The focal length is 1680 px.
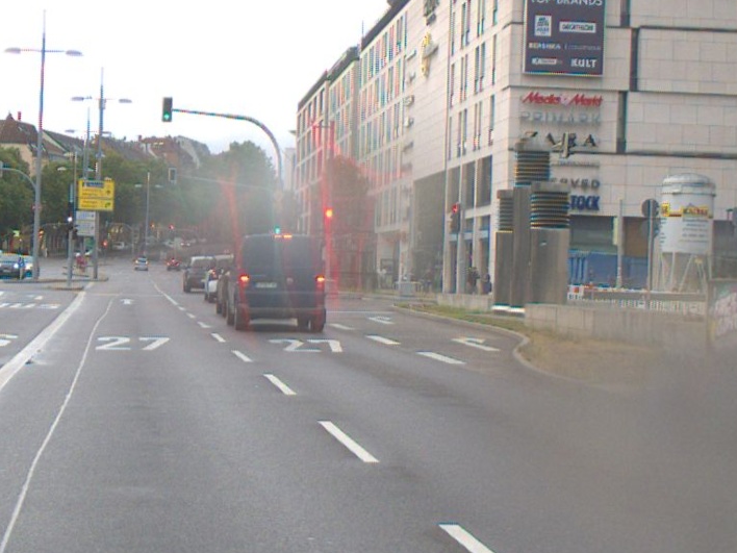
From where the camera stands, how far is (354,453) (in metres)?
13.7

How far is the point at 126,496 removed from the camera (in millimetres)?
10933

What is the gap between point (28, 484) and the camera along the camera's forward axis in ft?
37.1

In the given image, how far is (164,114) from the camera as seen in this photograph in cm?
7058

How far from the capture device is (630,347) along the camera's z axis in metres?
29.3
